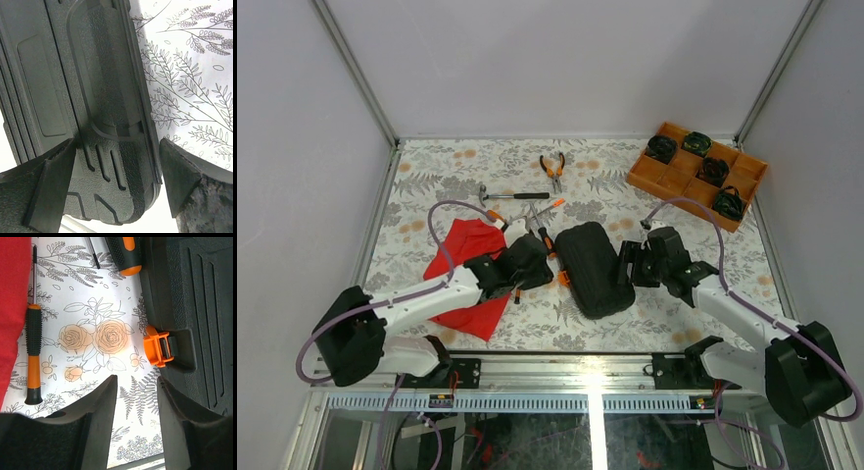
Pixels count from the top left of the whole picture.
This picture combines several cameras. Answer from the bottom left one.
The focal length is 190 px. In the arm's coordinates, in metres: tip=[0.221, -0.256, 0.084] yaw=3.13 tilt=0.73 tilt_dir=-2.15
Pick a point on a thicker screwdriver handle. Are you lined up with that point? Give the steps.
Thicker screwdriver handle: pixel (125, 253)
Going straight down, the gripper lands at: (108, 356)
Offset right in the picture ≈ 0.012 m
Offset up in the picture ≈ 0.101 m
Picture right, in the arm's axes = (cos(yaw), sin(yaw)) = (cos(3.13), sin(3.13)) = (-1.000, 0.012)
Picture up, in the arm's axes = (-sin(yaw), cos(yaw)) = (-0.012, -1.000)
Move = offset right × picture right + offset up × picture up = 0.012 × (-1.000, 0.012) + 0.101 × (-0.012, -1.000) = (-0.013, -0.101) m
New position = tip + move = (0.221, -0.256) + (-0.013, -0.101) = (0.208, -0.357) m
Distance to move = √((-0.013)² + (-0.101)²) = 0.102 m
Lined up (within 0.02 m)? 0.102 ≥ 0.02, so no
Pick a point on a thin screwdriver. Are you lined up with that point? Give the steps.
Thin screwdriver: pixel (33, 358)
Going straight down, the gripper lands at: (108, 356)
Offset right in the picture ≈ -0.074 m
Offset up in the picture ≈ 0.009 m
Picture right, in the arm's axes = (cos(yaw), sin(yaw)) = (cos(3.13), sin(3.13)) = (-1.000, 0.012)
Picture up, in the arm's axes = (-sin(yaw), cos(yaw)) = (-0.012, -1.000)
Move = offset right × picture right + offset up × picture up = -0.074 × (-1.000, 0.012) + 0.009 × (-0.012, -1.000) = (0.074, -0.010) m
New position = tip + move = (0.221, -0.256) + (0.074, -0.010) = (0.295, -0.266) m
Distance to move = √(0.074² + (-0.010)²) = 0.075 m
Lined up (within 0.02 m)? 0.075 ≥ 0.02, so no
